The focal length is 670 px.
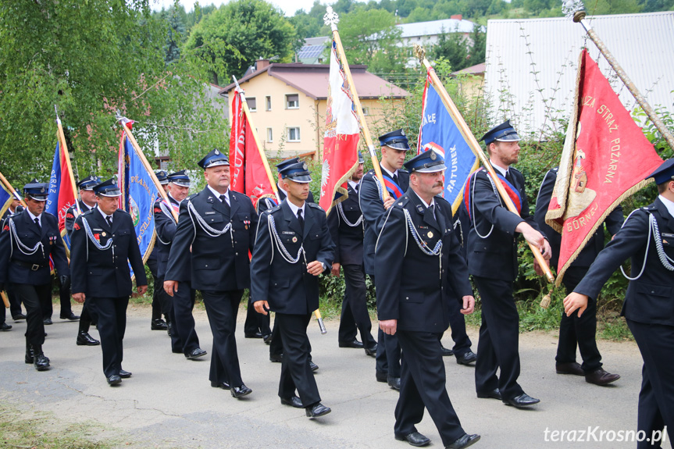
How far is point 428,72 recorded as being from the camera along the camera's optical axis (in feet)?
22.2

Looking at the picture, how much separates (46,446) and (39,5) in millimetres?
11360

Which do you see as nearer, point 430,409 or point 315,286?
point 430,409

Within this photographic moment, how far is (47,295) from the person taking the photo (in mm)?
9430

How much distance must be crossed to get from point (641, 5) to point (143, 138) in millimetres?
42694

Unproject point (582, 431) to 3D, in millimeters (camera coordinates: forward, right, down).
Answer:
(5078, 1851, 1562)

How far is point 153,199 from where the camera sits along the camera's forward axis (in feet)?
30.7

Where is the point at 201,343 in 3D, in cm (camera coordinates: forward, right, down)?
(912, -183, 161)

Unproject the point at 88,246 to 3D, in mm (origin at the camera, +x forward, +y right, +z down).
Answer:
(7414, -2737, 241)

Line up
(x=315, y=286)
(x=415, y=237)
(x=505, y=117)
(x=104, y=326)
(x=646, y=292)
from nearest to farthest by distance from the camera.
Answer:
1. (x=646, y=292)
2. (x=415, y=237)
3. (x=315, y=286)
4. (x=104, y=326)
5. (x=505, y=117)

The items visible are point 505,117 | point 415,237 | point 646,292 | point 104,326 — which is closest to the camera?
point 646,292

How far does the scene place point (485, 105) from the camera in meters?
11.1

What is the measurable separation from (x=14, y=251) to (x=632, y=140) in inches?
292

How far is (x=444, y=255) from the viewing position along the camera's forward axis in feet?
16.4

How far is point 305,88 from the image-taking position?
47844 mm

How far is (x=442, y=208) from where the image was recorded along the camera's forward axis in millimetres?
5246

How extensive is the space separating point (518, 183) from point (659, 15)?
21.7 m

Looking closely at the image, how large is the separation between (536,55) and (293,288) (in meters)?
22.1

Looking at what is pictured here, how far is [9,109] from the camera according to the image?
13.3 metres

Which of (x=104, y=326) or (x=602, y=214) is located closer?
(x=602, y=214)

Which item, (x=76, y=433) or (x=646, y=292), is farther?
(x=76, y=433)

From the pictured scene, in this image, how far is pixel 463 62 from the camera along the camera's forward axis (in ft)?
209

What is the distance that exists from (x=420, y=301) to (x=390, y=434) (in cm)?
119
